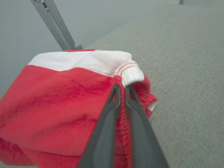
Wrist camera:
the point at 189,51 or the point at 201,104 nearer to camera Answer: the point at 201,104
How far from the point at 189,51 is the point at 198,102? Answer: ~133 mm
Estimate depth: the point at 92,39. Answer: ~669 mm
